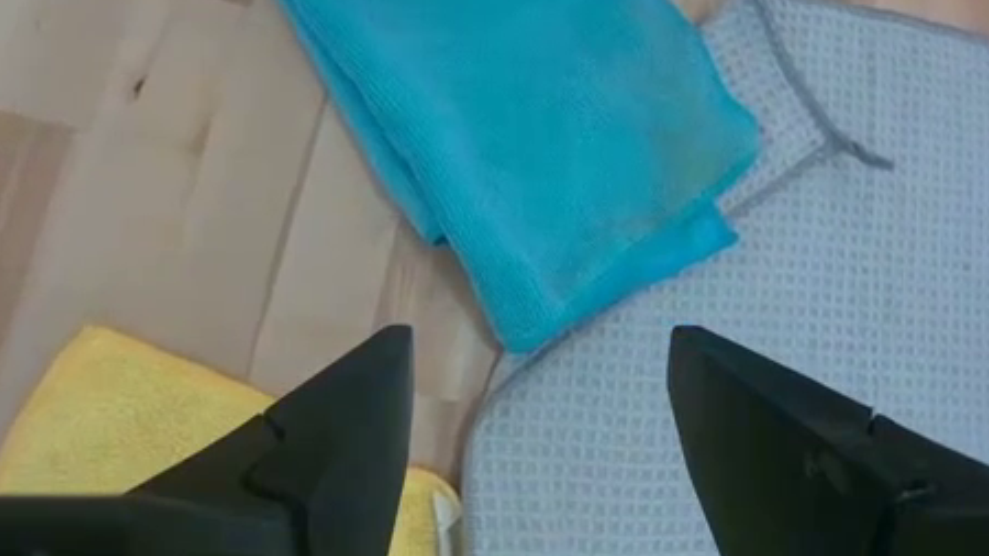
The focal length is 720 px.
Q: If this photo were printed mirror-reversed across a two-page spread, which page would the yellow towel seen at (128, 407) be on, left or right?
Options: right | left
A: right
Q: Placing a thin print of this photo face up on a lightbox and looking down, which side would the yellow towel seen at (128, 407) appear on: left or right?
Options: right | left
A: left
Q: If the pale grey waffle-textured microfiber towel seen at (952, 280) were shoved to the right across the picture, would it head toward the middle or the edge?
Options: the middle | the edge
A: the edge
